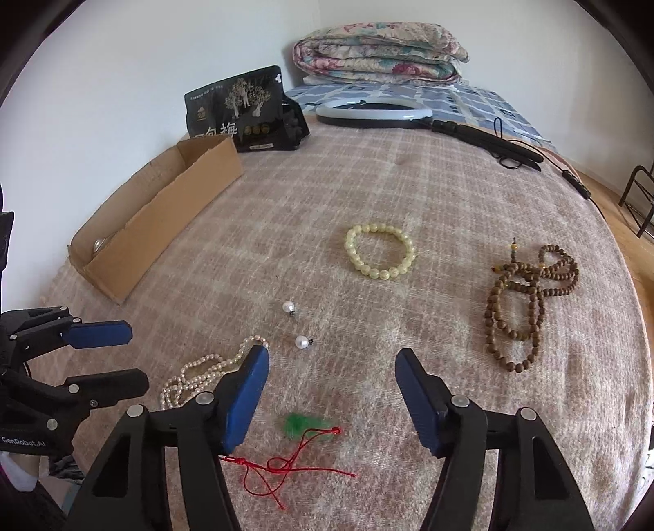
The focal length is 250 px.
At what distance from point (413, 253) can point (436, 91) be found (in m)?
0.940

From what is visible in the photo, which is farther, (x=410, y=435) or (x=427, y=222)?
(x=427, y=222)

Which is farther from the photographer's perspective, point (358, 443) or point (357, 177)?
point (357, 177)

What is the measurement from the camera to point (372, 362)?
0.492ft

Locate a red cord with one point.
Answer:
(337, 430)

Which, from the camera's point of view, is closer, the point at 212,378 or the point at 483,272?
the point at 212,378

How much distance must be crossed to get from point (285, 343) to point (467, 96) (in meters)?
1.105

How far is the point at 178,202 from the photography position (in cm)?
23.8

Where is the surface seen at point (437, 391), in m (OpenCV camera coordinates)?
(0.039, 0.039, 0.078)

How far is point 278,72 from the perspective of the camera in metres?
0.260

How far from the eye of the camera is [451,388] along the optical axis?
132 mm

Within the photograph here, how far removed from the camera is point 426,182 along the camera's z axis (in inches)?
10.15

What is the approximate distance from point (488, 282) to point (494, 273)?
0.044 feet

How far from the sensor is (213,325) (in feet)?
0.586

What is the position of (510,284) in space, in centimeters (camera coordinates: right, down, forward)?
(14.4, 0.0, 16.2)

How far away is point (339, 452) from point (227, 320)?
0.405 feet

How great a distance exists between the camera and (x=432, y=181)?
0.854 ft

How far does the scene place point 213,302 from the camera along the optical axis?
0.192 m
